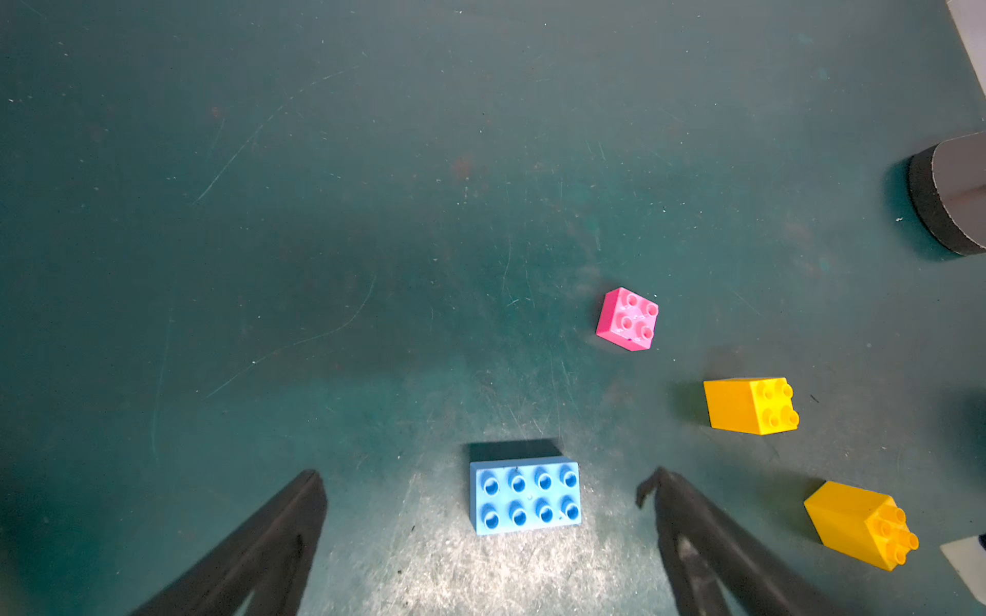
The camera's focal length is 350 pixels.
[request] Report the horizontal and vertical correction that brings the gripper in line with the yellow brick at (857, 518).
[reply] 0.244 meters to the right / 0.136 meters down
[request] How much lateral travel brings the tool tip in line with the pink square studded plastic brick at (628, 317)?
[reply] 0.092 meters to the right
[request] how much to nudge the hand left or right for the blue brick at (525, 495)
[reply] 0.021 meters to the right
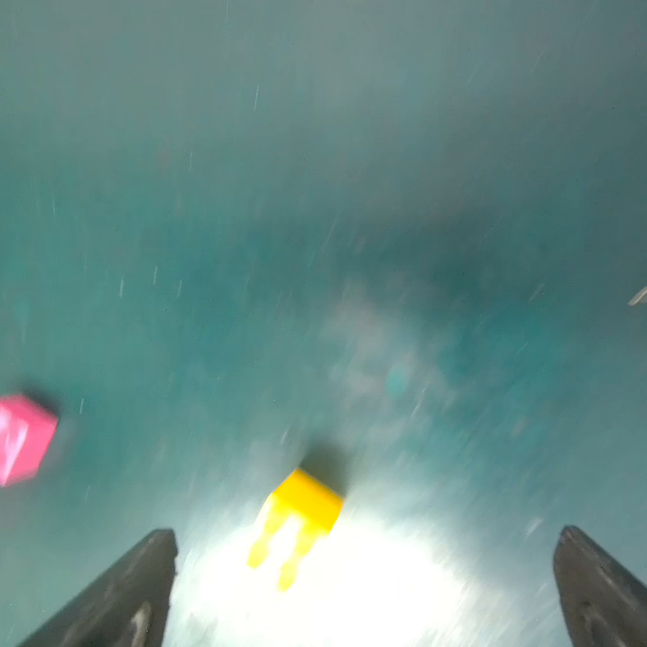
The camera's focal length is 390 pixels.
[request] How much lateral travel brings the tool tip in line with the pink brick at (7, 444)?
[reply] 0.201 meters to the left
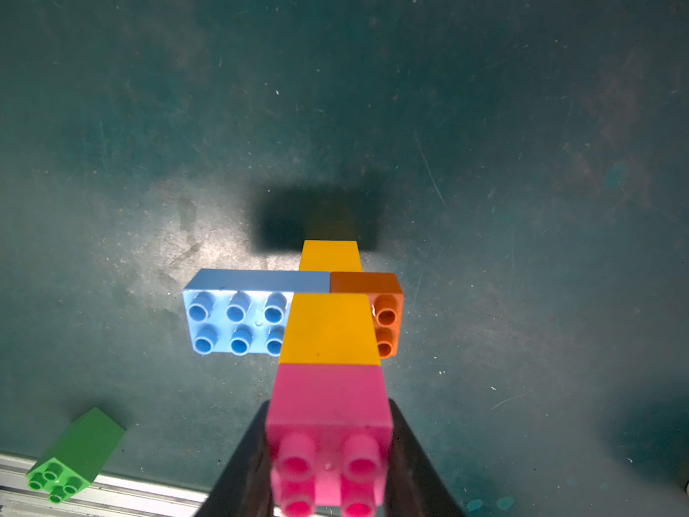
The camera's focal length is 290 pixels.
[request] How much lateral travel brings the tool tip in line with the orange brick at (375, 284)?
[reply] 0.022 meters to the right
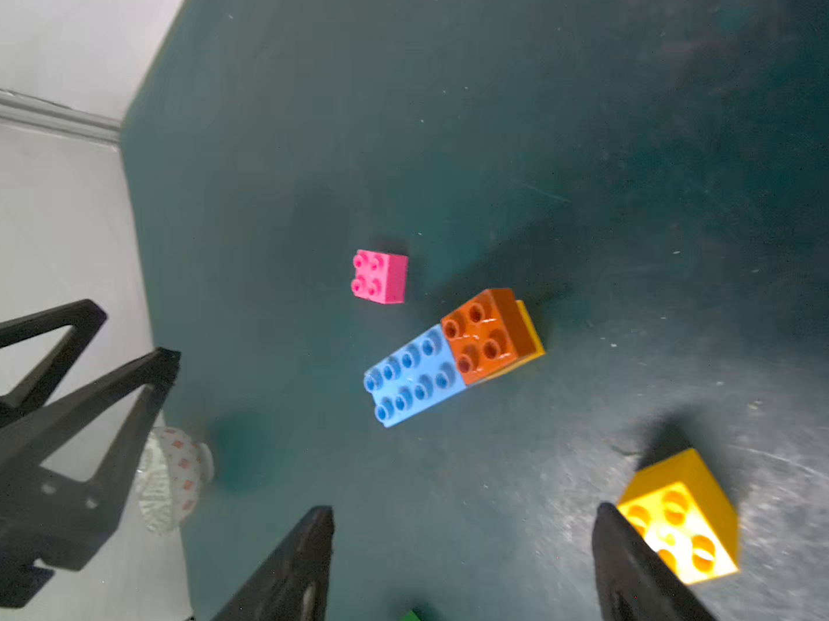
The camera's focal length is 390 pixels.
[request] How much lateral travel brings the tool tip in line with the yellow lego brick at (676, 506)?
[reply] 0.085 meters to the right
